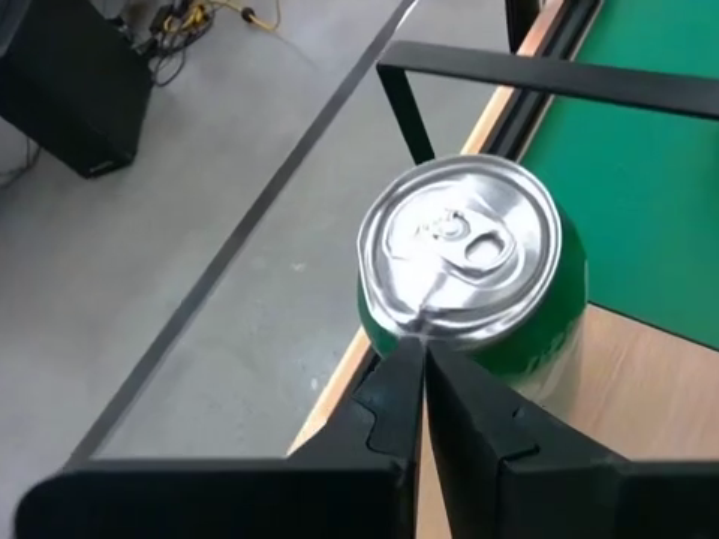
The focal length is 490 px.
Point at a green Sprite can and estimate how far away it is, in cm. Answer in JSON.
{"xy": [472, 283], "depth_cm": 11.3}
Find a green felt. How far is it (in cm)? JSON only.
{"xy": [715, 219], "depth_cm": 26.8}
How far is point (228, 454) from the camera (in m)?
1.21
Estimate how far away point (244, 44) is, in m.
2.11
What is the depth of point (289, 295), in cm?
137.6
